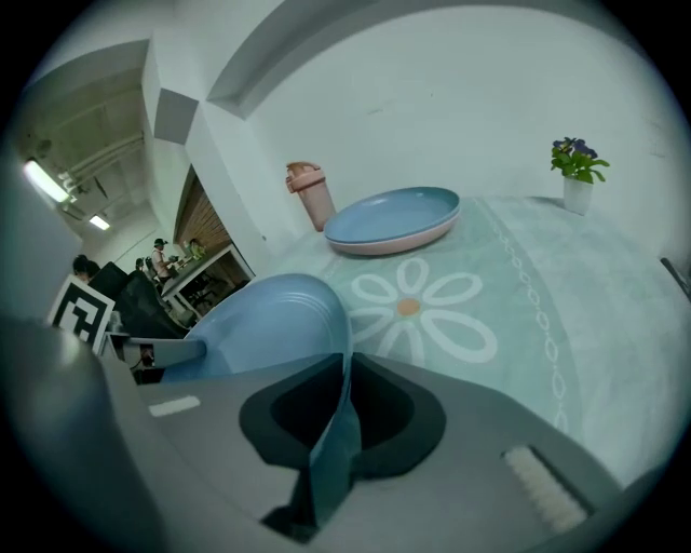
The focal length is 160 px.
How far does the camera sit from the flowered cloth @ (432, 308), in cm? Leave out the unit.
13.8
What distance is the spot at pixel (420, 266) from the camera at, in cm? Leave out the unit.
18.9
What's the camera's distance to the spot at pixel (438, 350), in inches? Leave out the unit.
4.2
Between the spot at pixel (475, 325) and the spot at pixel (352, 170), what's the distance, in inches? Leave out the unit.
22.8
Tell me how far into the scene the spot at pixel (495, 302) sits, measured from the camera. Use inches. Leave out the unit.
4.5
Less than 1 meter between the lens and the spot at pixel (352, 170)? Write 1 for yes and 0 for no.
1
